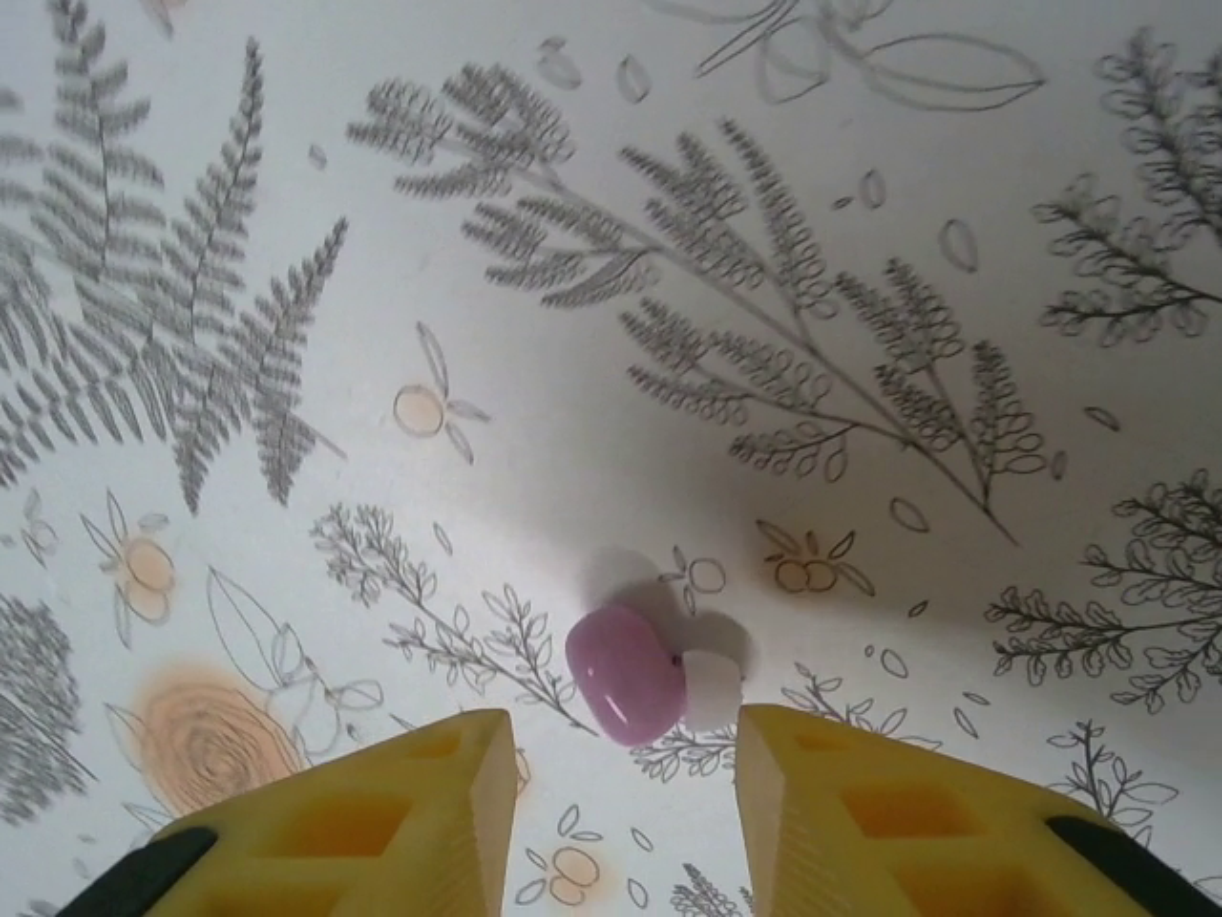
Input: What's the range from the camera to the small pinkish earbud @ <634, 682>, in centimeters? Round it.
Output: It's roughly 11cm from the lens.
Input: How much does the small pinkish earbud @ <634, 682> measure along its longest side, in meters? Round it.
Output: 0.03m.
